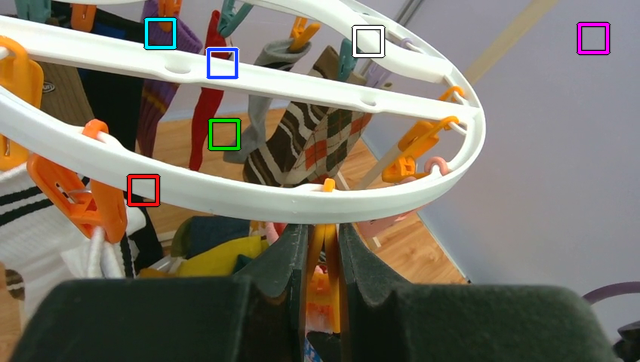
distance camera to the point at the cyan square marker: 31.3 cm
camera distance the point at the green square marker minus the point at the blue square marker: 59.4 cm
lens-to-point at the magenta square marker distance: 58.9 cm
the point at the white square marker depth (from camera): 24.5 cm
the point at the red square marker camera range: 10.1 cm
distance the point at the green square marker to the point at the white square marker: 56.9 cm
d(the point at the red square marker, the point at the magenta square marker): 78.1 cm
